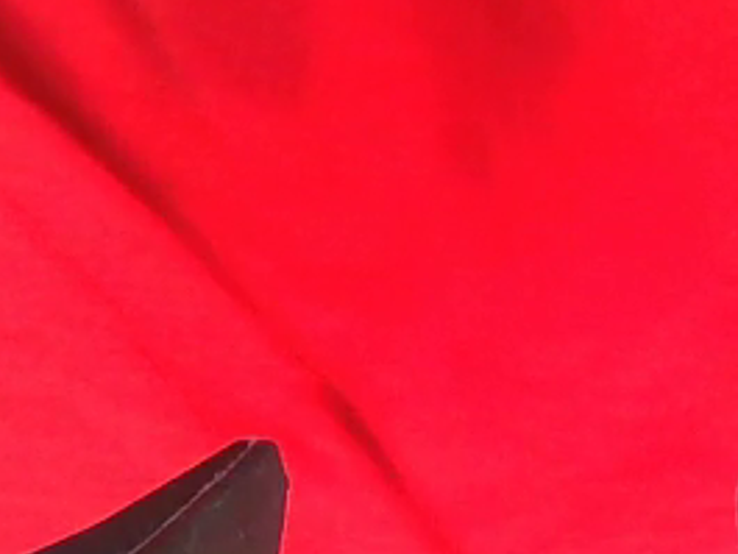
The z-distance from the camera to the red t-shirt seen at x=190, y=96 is 19.8 cm.
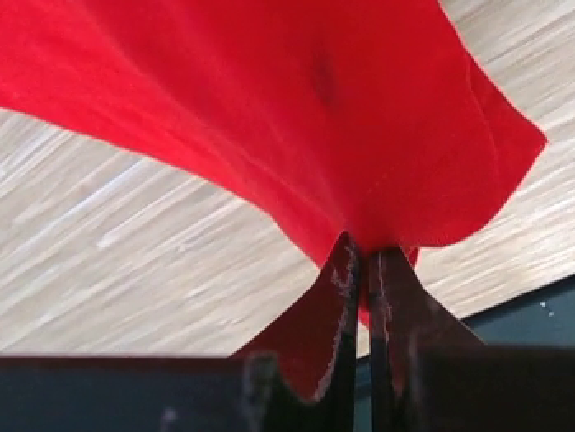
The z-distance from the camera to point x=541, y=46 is 18.7 cm.
